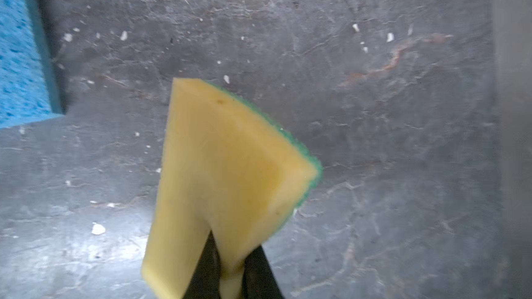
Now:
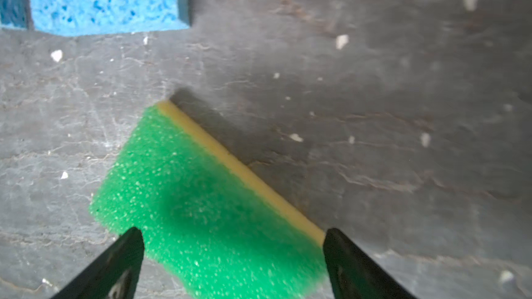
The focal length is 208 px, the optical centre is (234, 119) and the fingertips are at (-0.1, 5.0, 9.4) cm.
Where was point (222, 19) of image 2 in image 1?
[89, 106]
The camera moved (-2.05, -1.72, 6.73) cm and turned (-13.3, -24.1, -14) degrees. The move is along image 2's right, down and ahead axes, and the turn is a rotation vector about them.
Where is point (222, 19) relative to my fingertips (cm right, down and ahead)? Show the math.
Match in image 1: (89, 106)
Lens distortion: small, but non-square pixels can throw off triangulation
Depth ~ 10.3 cm
Right of the camera ~ -0.6 cm
Down from the camera ~ -4.7 cm
From the fingertips = (right, down, depth) - fingertips = (-0.6, -4.7, 10.3) - (-0.1, 5.0, 9.4) = (-0.5, -9.7, 0.9) cm
Between the fingers? no
